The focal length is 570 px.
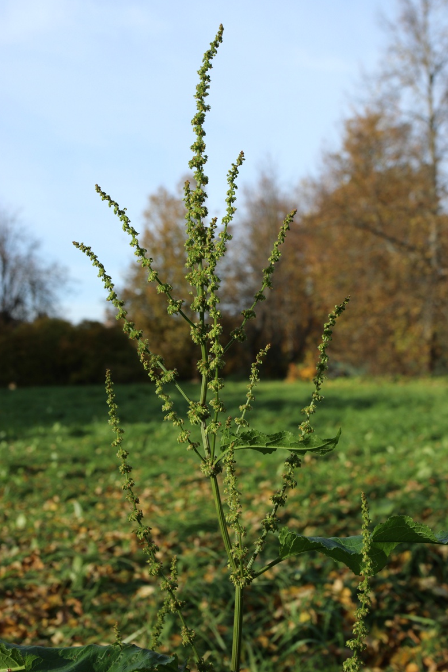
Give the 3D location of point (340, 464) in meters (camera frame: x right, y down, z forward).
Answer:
(1.34, 1.48, 6.56)

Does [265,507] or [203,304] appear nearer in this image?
[203,304]

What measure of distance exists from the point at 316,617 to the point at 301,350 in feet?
75.4

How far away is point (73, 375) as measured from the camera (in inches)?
790

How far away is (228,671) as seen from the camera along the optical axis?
116 inches

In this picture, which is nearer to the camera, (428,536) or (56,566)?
(428,536)

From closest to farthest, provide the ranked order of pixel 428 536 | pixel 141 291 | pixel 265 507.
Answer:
1. pixel 428 536
2. pixel 265 507
3. pixel 141 291

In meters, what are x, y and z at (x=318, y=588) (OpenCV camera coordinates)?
(0.60, 1.62, 3.65)

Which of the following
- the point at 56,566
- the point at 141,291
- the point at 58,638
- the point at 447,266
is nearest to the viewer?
the point at 58,638

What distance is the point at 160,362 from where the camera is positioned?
114 cm

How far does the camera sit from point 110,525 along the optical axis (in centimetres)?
499

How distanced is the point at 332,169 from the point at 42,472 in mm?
19438

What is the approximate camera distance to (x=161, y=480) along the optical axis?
6472 mm

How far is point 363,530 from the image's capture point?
3.60 feet

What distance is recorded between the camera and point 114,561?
4132mm

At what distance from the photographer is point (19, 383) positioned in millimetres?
20292

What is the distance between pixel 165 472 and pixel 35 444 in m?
2.60

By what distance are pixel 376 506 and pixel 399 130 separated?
18.1 meters

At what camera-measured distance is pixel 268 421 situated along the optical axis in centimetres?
945

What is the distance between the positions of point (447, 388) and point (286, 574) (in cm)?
1226

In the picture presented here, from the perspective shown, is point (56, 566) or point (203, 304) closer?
point (203, 304)

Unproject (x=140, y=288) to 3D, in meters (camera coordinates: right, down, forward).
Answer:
(-3.41, -1.93, 23.26)

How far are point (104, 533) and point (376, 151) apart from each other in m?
19.7
